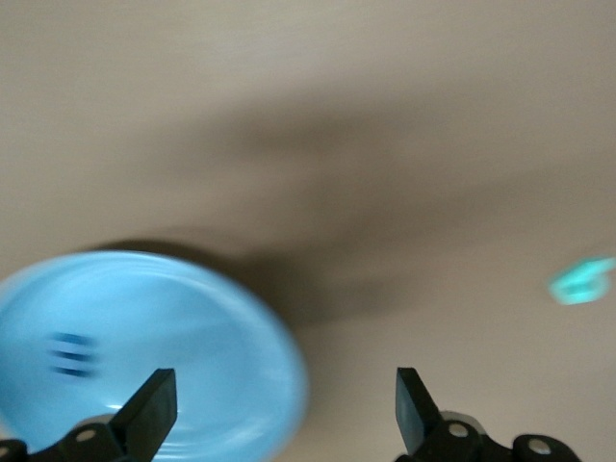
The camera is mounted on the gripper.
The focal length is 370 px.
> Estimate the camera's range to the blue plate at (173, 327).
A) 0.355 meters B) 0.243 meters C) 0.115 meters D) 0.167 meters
B) 0.243 meters
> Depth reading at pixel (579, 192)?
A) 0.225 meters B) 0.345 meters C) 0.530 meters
A) 0.225 meters
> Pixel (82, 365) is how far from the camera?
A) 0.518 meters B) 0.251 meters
B) 0.251 meters
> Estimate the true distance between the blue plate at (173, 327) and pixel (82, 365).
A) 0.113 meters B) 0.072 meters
B) 0.072 meters
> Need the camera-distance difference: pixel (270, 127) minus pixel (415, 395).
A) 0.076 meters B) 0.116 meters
A) 0.076 meters
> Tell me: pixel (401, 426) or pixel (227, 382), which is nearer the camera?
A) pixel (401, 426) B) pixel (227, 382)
A) pixel (401, 426)
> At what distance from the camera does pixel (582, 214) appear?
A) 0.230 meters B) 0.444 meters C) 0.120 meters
A) 0.230 meters
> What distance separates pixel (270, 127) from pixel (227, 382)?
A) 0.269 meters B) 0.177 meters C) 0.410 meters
B) 0.177 meters
